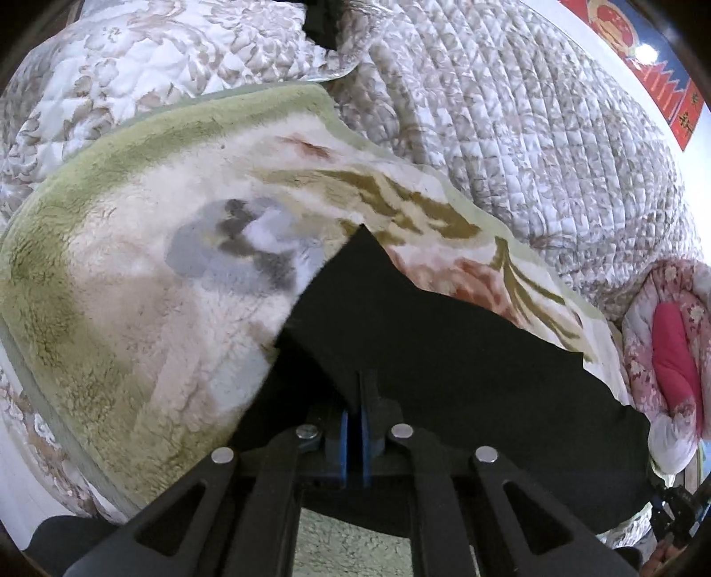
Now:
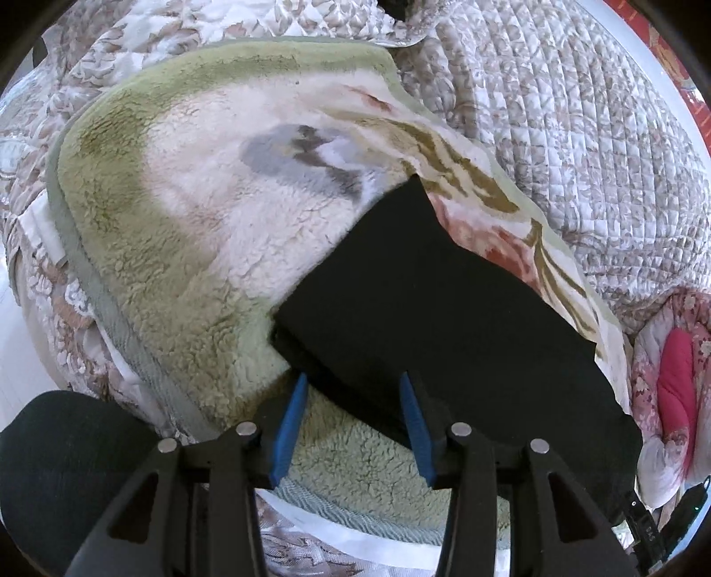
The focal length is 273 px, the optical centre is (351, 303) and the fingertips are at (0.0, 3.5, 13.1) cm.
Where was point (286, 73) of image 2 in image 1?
[209, 138]
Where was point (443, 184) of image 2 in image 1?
[393, 230]
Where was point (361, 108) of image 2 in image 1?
[295, 162]
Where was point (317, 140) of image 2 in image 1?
[245, 217]
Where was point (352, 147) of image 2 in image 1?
[284, 217]
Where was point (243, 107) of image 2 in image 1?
[164, 192]
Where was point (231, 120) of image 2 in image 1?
[153, 210]
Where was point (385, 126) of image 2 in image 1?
[321, 180]
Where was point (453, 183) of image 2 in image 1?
[404, 224]
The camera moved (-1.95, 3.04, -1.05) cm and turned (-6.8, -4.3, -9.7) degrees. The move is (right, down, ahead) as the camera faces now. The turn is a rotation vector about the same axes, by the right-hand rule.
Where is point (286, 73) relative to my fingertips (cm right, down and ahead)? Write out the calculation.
Same point in image 1: (209, 138)
Lens distortion: too large to triangulate
Depth by eye ≈ 16.3 cm
Right of the camera ≈ -5.4 cm
Down from the camera ≈ -19.4 cm
Offset = (right, down, depth) - fingertips = (-5.4, -19.4, 16.3) - (0.0, 3.5, 13.1) = (-5.4, -22.9, 3.2) cm
Is that point where the fingertips would close? no
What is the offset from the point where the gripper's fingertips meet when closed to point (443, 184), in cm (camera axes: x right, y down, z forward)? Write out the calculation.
Same point in image 1: (393, 230)
Lens distortion: too large to triangulate
Depth by eye ≈ 23.0 cm
Right of the camera ≈ 8.8 cm
Down from the camera ≈ -11.3 cm
Offset = (right, down, depth) - fingertips = (8.8, -11.3, 23.0) - (0.0, 3.5, 13.1) = (8.8, -14.8, 9.9) cm
Is that point where the fingertips would close? no
